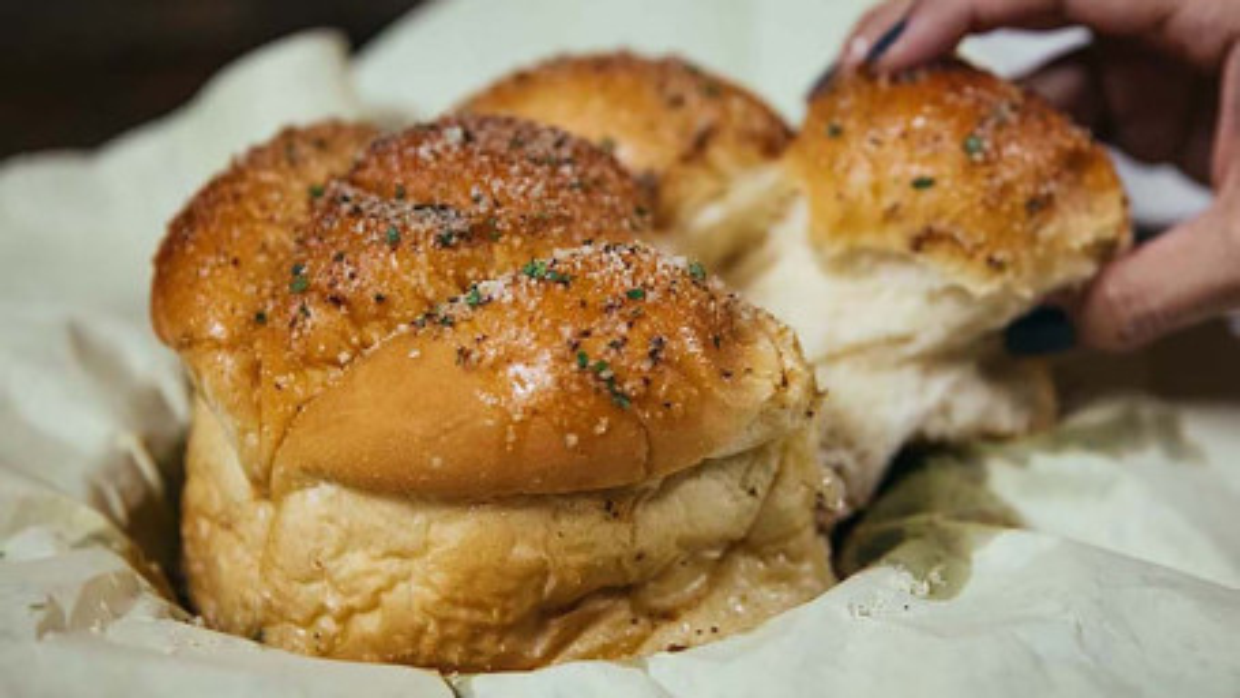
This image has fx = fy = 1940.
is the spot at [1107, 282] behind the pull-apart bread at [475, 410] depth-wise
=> Yep
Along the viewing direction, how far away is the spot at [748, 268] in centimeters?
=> 48.9
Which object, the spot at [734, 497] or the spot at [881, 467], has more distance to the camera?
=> spot at [881, 467]
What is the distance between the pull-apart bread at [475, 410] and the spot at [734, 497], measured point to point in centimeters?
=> 6.1
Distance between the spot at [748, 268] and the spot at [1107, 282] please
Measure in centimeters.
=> 8.8
